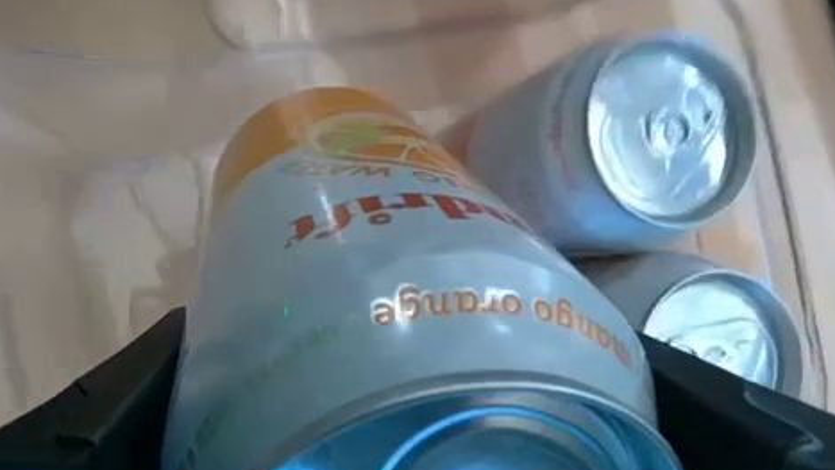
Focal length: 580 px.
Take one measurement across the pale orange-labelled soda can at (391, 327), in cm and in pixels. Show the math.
True size ≈ 6.1 cm
Edges: (186, 327), (632, 327)
Size in the image = 632 − 186 = 446 px
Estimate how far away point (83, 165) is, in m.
0.261
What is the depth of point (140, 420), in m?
0.076
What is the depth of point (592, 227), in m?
0.199
